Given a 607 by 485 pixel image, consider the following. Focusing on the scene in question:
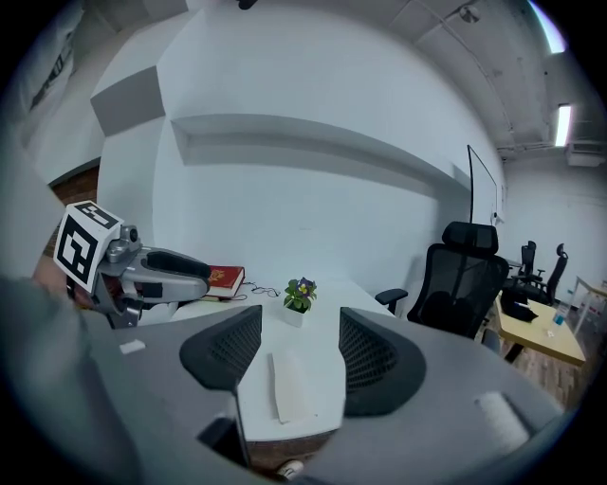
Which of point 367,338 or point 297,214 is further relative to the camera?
point 297,214

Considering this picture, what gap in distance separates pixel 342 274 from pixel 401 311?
28.17 inches

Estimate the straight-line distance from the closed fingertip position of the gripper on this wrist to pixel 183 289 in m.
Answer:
0.124

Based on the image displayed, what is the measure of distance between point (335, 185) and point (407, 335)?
69.3 centimetres

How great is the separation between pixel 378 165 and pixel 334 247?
0.523 meters

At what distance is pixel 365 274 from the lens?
78.9 cm

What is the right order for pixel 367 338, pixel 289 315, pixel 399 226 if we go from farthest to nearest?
pixel 399 226 > pixel 289 315 > pixel 367 338

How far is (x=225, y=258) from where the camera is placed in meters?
0.617

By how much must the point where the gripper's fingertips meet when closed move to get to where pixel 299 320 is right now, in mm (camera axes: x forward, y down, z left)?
(291, 191, 4)

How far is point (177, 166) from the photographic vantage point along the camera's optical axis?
0.451 m

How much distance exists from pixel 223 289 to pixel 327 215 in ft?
1.796

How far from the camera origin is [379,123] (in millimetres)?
489

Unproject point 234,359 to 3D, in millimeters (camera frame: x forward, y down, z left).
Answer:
(61, 66, 38)

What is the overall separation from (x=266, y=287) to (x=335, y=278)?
365 mm

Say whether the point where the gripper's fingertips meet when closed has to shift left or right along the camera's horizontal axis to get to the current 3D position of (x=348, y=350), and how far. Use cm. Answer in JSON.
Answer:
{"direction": "right", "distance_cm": 3.7}

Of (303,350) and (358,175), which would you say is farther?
(358,175)

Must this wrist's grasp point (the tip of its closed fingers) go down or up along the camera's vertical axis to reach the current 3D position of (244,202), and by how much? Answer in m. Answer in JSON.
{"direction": "up", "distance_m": 0.219}

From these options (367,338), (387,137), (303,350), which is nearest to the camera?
(367,338)

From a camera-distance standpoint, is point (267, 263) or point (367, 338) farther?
point (267, 263)

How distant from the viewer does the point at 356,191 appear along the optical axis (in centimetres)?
68.6

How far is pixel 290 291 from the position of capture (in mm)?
413

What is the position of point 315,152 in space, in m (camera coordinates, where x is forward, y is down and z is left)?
(0.608, -0.413, -0.059)

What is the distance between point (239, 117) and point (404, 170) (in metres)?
0.918

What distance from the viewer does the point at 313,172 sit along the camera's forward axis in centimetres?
62.7

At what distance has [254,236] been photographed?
62.8cm

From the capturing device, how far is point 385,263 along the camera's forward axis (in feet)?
2.650

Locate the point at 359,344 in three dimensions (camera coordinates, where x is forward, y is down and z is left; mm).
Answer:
(66, 58, -32)
